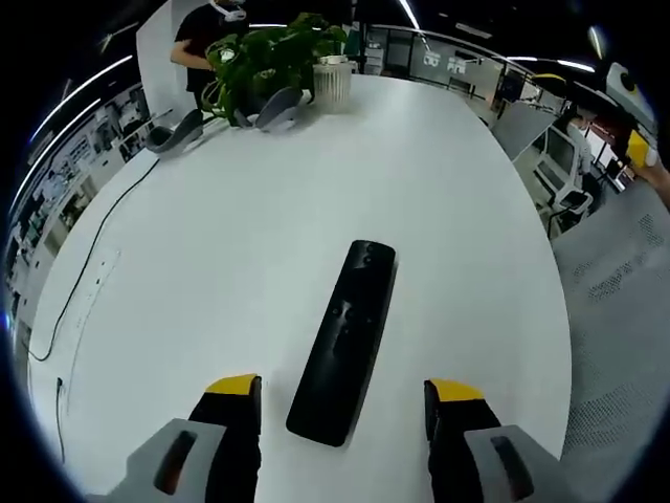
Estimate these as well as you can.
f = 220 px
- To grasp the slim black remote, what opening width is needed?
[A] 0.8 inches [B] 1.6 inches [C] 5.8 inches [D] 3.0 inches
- B
